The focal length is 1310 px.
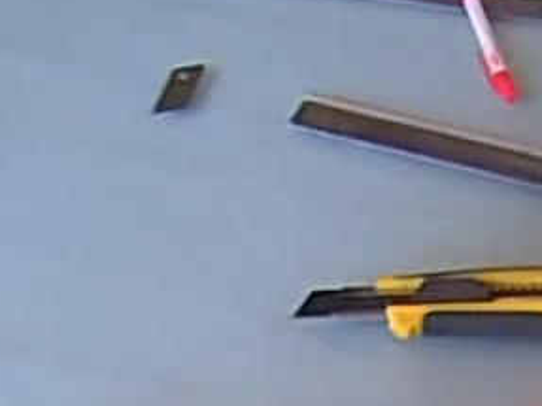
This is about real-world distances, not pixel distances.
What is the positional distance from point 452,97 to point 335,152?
0.078m

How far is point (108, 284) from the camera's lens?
625 millimetres

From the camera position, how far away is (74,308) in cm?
61.6

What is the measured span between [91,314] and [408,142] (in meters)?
0.198

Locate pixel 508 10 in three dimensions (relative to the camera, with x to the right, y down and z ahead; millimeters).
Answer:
(145, -118, 792)

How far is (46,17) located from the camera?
80.2cm

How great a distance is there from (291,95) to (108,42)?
0.125 metres

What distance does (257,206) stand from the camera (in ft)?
2.173

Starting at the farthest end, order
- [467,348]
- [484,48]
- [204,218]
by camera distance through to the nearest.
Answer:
[484,48] → [204,218] → [467,348]

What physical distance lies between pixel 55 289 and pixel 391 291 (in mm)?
158

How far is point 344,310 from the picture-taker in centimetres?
58.9

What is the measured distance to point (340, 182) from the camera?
680mm

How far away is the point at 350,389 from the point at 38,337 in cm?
14.5

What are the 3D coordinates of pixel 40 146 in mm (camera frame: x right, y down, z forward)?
(-119, -29, 706)

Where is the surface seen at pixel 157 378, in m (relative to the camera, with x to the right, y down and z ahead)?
(-0.049, 0.077, 0.582)

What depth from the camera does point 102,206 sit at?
0.666 meters

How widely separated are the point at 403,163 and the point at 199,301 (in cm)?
14.4

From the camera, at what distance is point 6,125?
721 millimetres

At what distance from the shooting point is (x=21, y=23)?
79.7 centimetres

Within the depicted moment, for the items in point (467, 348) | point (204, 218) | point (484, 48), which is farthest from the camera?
point (484, 48)

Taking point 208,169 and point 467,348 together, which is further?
point 208,169

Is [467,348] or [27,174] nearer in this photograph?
[467,348]
